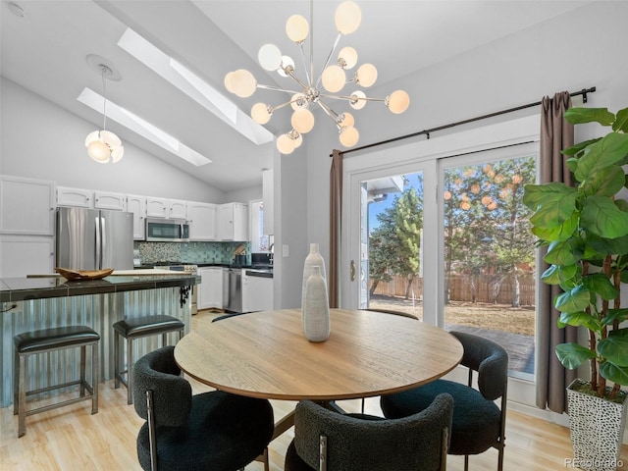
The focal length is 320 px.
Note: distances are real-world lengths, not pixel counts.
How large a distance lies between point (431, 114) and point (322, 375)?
2.61 metres

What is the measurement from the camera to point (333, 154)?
358 cm

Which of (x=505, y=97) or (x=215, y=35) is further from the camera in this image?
(x=215, y=35)

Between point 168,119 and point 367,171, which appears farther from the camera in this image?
point 168,119

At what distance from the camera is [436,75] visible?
2863 mm

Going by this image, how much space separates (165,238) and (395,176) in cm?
426

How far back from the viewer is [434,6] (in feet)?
7.69

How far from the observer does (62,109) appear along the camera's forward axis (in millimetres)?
5023

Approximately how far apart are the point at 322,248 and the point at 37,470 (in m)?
2.83

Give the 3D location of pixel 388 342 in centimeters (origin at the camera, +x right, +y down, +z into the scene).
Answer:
(34, 50, 147)

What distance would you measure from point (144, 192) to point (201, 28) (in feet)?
12.2

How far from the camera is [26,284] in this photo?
7.98 ft

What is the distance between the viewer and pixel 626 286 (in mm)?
2070

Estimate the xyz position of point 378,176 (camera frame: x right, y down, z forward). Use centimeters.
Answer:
(68, -63, 335)

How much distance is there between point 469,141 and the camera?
266 cm

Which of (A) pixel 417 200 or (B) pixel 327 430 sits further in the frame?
(A) pixel 417 200

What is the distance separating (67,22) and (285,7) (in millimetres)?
2465

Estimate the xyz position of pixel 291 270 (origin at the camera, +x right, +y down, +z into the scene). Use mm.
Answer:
(-261, 413, 3768)

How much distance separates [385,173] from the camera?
329 cm

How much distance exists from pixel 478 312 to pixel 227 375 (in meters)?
2.40

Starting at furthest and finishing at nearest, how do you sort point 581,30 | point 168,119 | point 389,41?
1. point 168,119
2. point 389,41
3. point 581,30

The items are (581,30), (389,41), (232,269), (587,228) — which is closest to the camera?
(587,228)

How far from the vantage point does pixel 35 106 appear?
15.7ft
